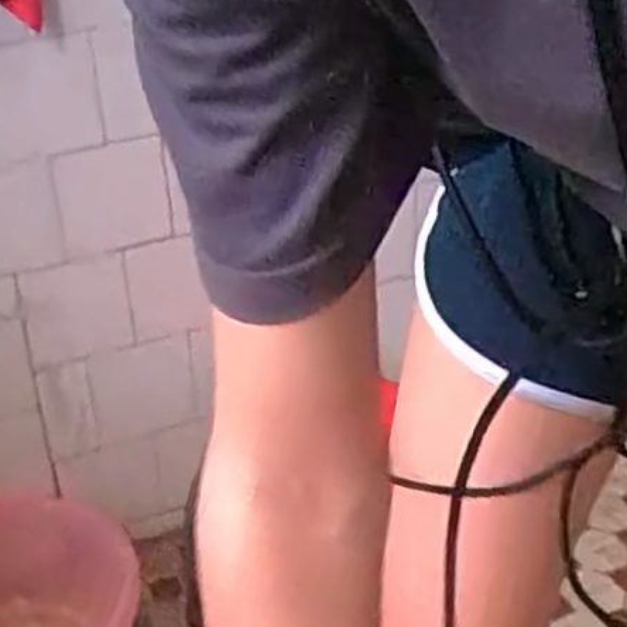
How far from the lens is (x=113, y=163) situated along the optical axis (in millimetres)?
1303

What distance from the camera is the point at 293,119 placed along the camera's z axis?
0.288 metres

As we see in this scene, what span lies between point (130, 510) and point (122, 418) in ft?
0.453

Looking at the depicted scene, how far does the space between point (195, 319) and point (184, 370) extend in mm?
82

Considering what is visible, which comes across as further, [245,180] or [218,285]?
[218,285]

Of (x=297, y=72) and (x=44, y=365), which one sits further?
(x=44, y=365)

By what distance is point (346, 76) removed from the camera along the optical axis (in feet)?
0.938

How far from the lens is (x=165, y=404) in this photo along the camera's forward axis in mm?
1476

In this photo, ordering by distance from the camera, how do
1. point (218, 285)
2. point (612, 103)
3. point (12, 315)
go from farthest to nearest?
point (12, 315) → point (218, 285) → point (612, 103)

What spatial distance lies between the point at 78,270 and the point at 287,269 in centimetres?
106.0

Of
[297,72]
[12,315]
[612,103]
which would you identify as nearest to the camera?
[612,103]

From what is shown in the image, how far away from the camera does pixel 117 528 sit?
56.92 inches

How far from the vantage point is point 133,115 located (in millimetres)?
1286

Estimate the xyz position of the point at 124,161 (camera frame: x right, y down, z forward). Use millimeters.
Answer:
(-261, -211, 1312)

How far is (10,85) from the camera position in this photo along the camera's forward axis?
3.872ft

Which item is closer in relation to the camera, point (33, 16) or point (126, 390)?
point (33, 16)

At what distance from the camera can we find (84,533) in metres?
1.425

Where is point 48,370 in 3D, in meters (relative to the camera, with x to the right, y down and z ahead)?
(-0.387, 0.085, 1.388)

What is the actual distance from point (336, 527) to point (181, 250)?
41.67 inches

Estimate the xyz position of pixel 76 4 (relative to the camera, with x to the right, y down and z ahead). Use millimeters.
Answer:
(-304, -398, 1194)

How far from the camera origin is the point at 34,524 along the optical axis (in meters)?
1.399

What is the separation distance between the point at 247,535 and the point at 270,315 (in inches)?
3.53

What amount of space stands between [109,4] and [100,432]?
625 mm
